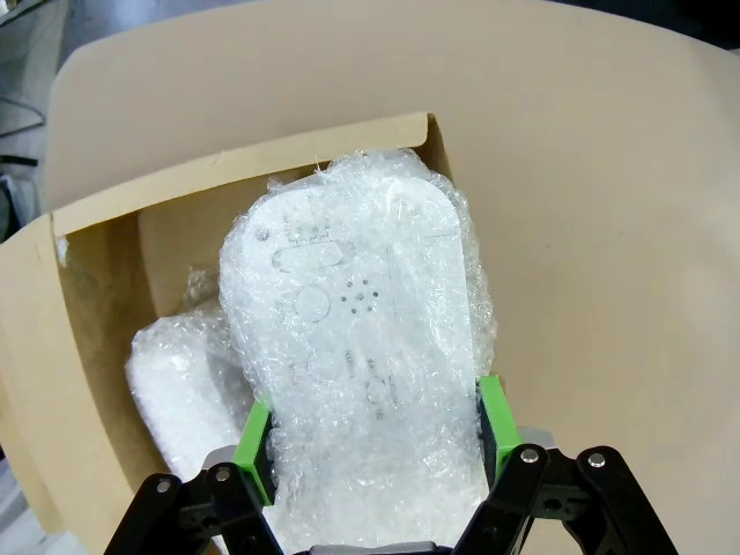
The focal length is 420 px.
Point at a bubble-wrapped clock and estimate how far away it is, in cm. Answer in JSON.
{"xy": [360, 348], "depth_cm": 12.2}
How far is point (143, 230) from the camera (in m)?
0.24
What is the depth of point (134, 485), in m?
0.18
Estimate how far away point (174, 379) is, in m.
0.17
